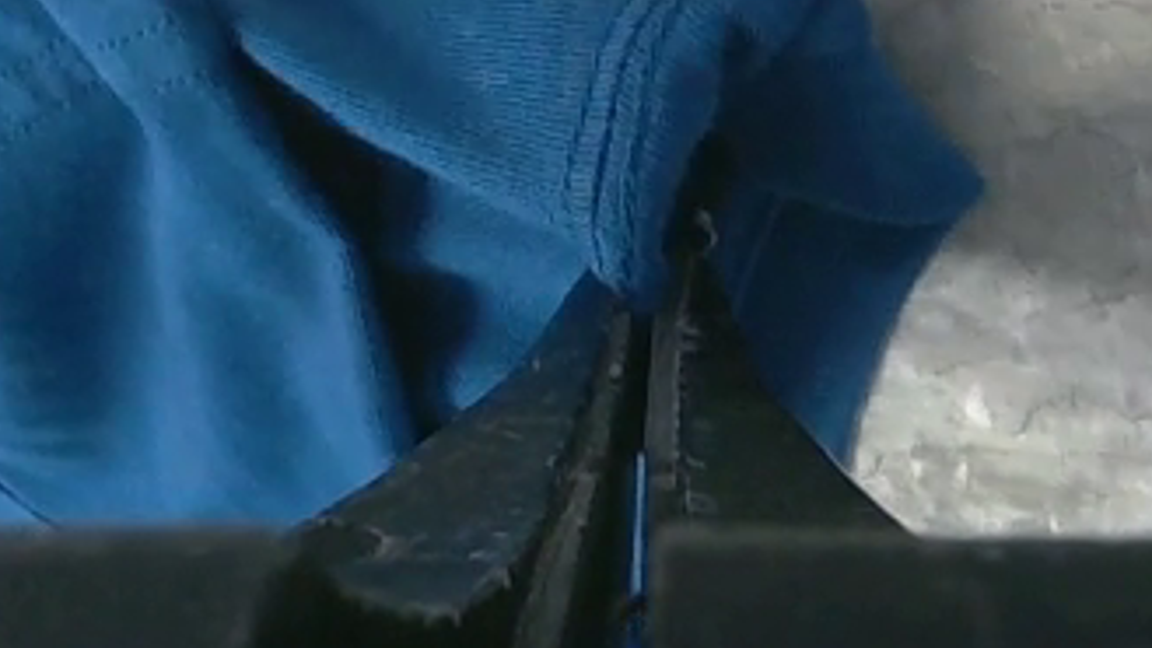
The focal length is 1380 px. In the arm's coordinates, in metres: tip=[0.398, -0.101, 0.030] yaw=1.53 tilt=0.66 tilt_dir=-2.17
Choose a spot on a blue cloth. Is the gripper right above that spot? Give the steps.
Blue cloth: pixel (204, 211)
Where the gripper would land: (745, 208)
Gap right in the image: about -0.071 m
Gap up in the image: about -0.014 m
Image right, in the arm's axes = (cos(yaw), sin(yaw)) = (cos(1.53), sin(1.53)) = (0.041, 0.999)
Image up, in the arm's axes = (-sin(yaw), cos(yaw)) = (-0.999, 0.041)
Move = gap right * image right + gap up * image up = -0.071 * (0.041, 0.999) + (-0.014) * (-0.999, 0.041) = (0.011, -0.072) m
New position = tip + move = (0.398, -0.101) + (0.011, -0.072) = (0.409, -0.173) m
Distance to move = sqrt(0.011^2 + (-0.072)^2) = 0.073 m
Lined up (within 0.02 m)? 0.073 >= 0.02, so no
